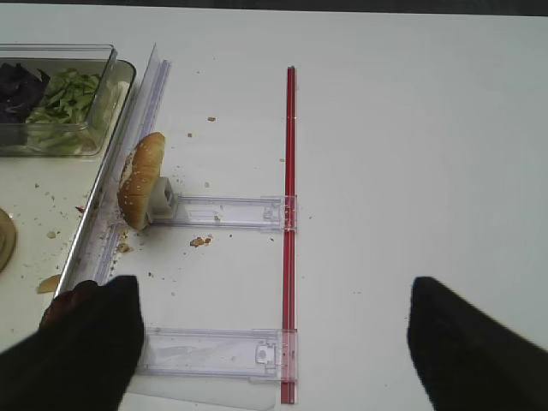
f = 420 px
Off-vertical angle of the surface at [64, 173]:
89 degrees
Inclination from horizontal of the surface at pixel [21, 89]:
12 degrees
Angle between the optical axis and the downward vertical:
35 degrees
